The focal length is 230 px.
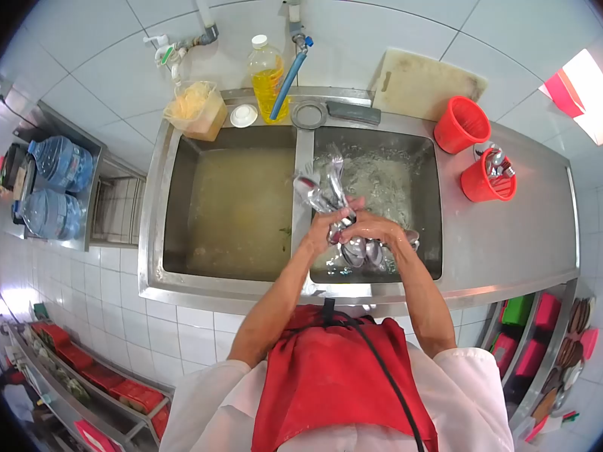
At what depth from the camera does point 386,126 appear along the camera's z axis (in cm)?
65.7

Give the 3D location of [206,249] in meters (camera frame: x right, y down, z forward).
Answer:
(-0.339, 0.081, 0.769)

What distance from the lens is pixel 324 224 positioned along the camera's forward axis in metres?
0.474

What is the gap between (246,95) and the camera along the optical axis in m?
0.661

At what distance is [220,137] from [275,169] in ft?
0.748

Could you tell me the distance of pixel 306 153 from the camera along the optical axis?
2.085 ft

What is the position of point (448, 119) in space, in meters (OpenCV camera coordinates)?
(0.419, -0.310, 0.513)

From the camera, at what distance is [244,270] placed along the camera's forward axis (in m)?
0.754

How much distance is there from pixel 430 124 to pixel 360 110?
0.258m

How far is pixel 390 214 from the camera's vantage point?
73.4 cm

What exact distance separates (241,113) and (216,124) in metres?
0.084

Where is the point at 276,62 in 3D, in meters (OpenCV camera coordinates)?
(-0.061, -0.363, 0.418)

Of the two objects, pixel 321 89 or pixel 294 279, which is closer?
pixel 294 279

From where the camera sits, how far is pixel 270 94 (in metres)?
0.494

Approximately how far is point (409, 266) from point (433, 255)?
1.043 feet

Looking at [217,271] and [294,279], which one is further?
[217,271]

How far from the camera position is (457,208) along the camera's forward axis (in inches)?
23.85

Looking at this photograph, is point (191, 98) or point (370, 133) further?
point (370, 133)

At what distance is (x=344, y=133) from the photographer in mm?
717

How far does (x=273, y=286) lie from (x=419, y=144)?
0.713 m

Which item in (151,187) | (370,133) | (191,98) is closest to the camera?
(191,98)

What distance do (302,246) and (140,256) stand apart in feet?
1.700

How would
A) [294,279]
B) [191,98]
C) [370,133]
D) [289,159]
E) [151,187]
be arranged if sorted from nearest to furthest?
1. [294,279]
2. [191,98]
3. [151,187]
4. [370,133]
5. [289,159]
